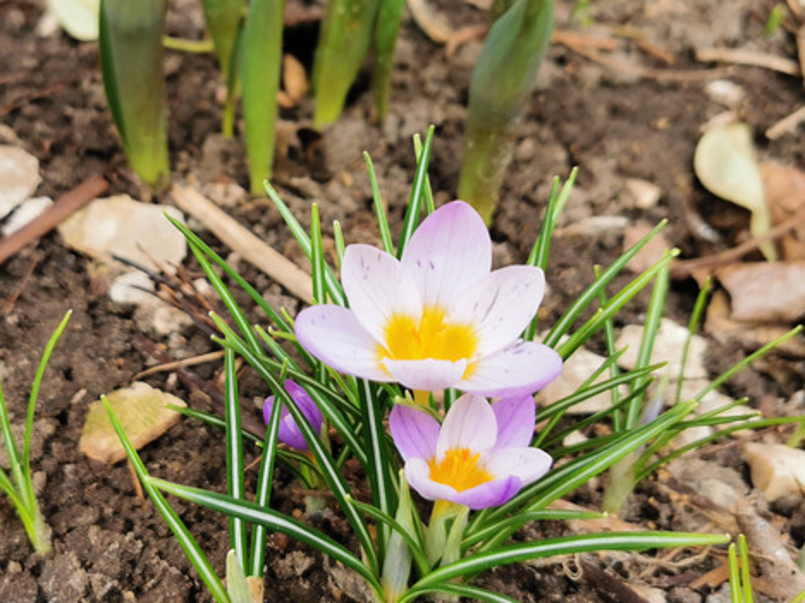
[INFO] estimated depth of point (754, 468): 34.5 cm
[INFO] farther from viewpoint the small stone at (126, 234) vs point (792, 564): the small stone at (126, 234)
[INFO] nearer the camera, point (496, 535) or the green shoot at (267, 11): point (496, 535)
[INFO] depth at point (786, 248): 39.4 cm
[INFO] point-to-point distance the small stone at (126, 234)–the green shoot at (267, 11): 7.1 cm
